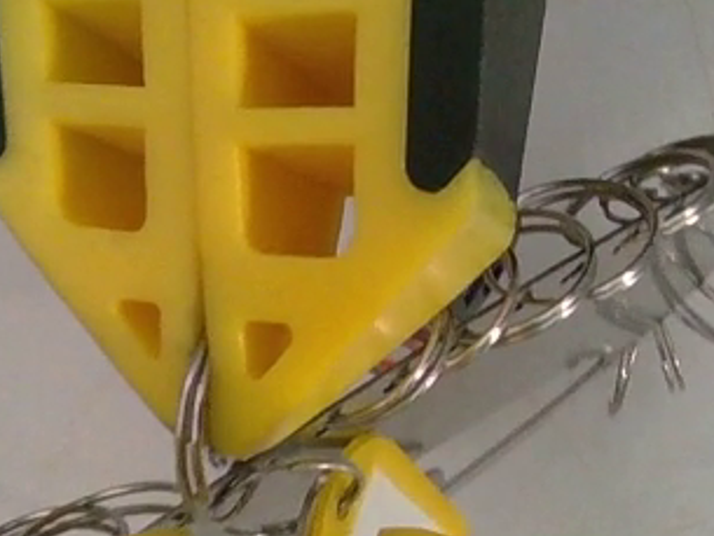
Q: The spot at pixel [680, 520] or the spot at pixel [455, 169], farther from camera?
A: the spot at pixel [680, 520]
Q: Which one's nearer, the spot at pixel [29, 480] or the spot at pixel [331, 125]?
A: the spot at pixel [331, 125]
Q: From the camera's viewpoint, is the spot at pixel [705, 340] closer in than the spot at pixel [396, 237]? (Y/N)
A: N
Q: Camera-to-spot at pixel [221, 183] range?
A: approximately 3.2 in
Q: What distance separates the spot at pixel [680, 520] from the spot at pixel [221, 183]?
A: approximately 7.5 in
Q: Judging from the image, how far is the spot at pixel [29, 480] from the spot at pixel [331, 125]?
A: approximately 9.1 in
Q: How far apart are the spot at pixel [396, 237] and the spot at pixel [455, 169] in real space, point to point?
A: approximately 0.3 in
